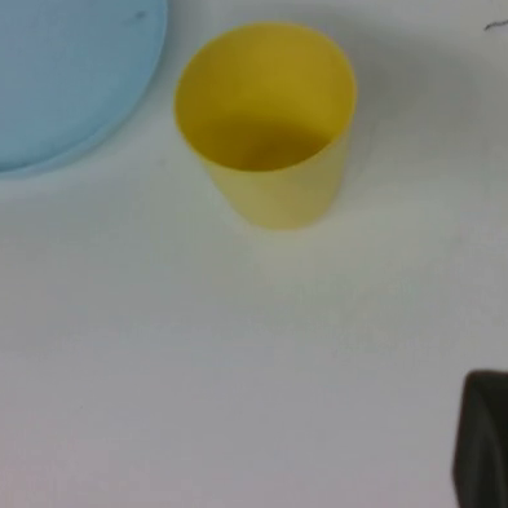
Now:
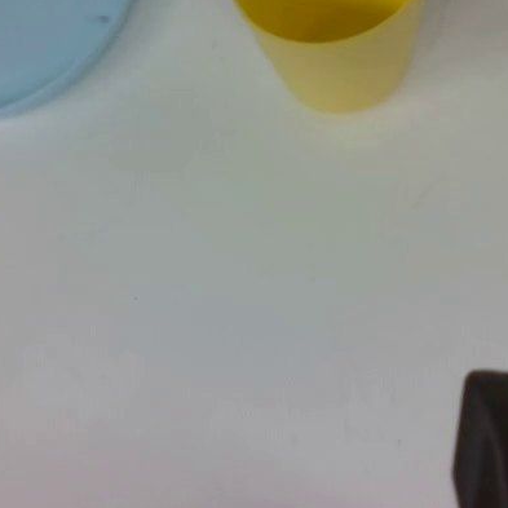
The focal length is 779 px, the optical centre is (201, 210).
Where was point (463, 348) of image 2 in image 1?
[398, 456]
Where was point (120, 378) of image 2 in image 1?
[68, 492]
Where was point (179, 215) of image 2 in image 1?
[128, 327]
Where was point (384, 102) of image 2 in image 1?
[319, 222]
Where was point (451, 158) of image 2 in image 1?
[381, 274]
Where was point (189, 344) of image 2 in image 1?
[137, 456]
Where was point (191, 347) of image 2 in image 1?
[139, 459]
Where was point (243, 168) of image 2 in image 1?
[190, 282]
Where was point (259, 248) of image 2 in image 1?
[205, 360]
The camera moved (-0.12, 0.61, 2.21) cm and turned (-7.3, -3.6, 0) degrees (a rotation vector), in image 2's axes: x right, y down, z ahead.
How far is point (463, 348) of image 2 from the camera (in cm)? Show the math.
Match in image 1: (398, 456)
Lens distortion: small
With the camera's turn undone = (398, 456) rotated by (7.3, 3.6, 0) degrees = (444, 354)
Shift in x = 444 - 463 = -19 px
Pixels from centre = 444 - 201 = 243 px
Depth = (focal length * move right - pixels from centre * move ahead) / shift = (779 * (-0.12) - 243 * 2.21) / (-19) = (-93.48 - 537.03) / (-19) = -630.51 / (-19) = 33.2 cm
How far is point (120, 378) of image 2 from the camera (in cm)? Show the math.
Match in image 1: (68, 492)
Lens distortion: small
With the camera's turn undone = (68, 492) rotated by (7.3, 3.6, 0) degrees = (122, 382)
Shift in y = 382 - 378 = 4 px, too small to triangulate
Depth ≈ 35.6 cm
